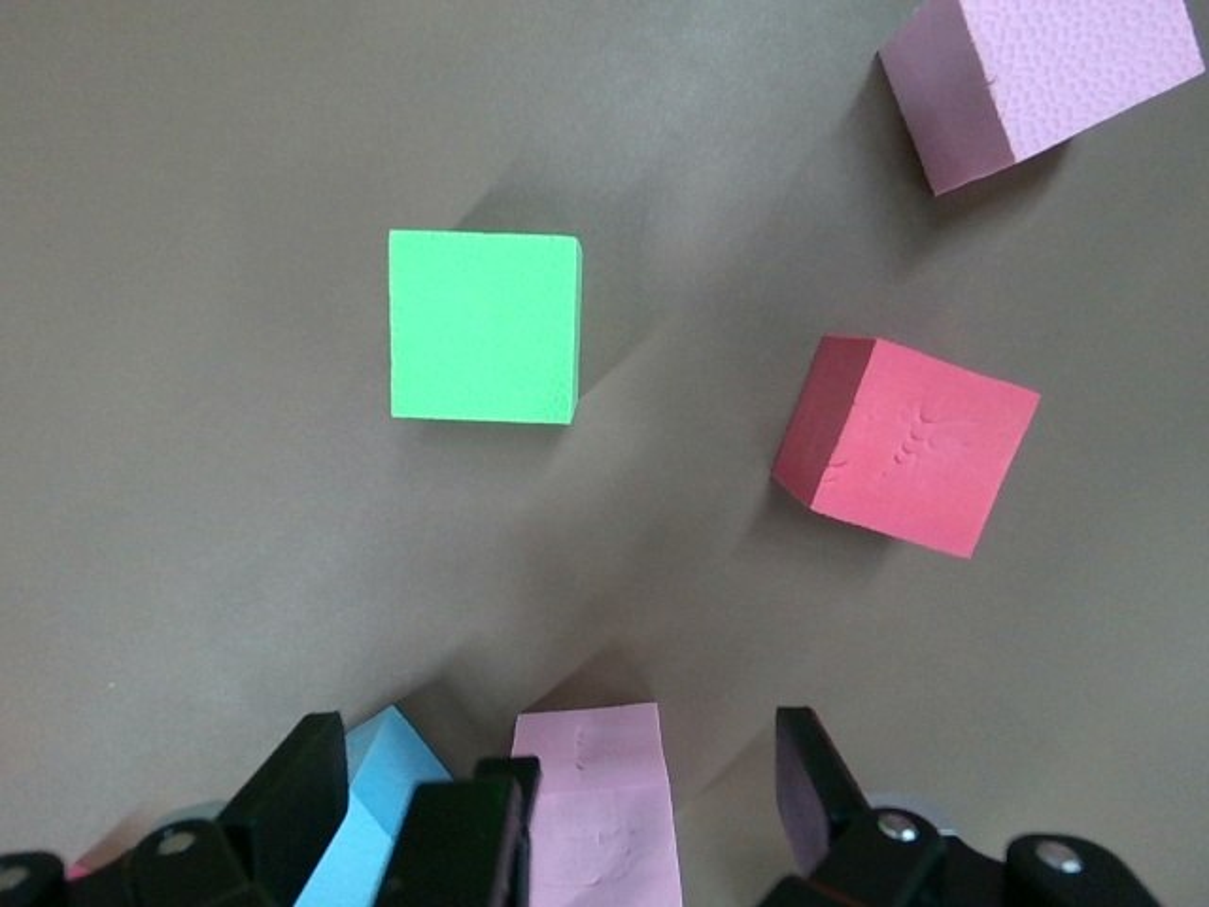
<question>Quick check: width of the green block? Give it in cm. Digits only.</question>
<answer>6.0</answer>
<question>Could you tell me the width of the pink foam cube at x=900, y=443? Give it in cm. Digits only.</question>
<answer>7.7</answer>
